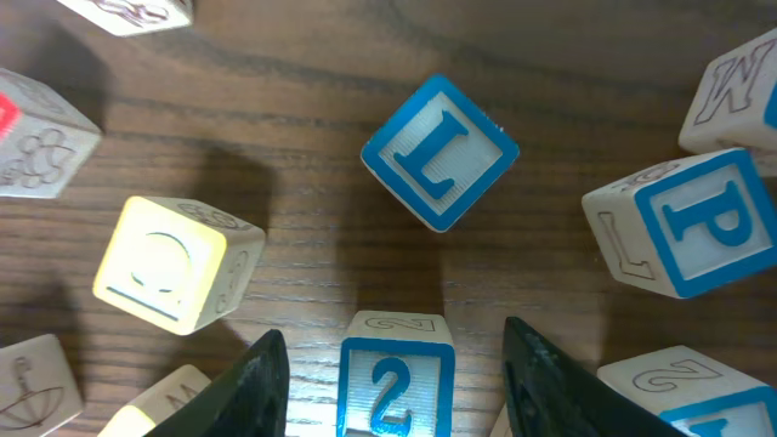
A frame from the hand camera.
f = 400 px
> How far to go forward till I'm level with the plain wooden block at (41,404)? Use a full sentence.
In the gripper's forward direction, the gap from the tips to the plain wooden block at (41,404) measures 14 millimetres.
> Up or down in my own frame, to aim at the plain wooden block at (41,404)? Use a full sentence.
To face the plain wooden block at (41,404) head-on, the arm should shift in its camera frame down.
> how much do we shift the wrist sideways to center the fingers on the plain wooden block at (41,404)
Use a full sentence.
The left/right displacement of the plain wooden block at (41,404) relative to the tool tip is 107 millimetres to the left.
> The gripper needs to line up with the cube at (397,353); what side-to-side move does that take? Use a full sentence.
The lateral shift required before the jaws line up with the cube at (397,353) is 3 millimetres to the right.
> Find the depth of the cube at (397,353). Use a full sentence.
The estimated depth of the cube at (397,353) from the camera is 98 millimetres.
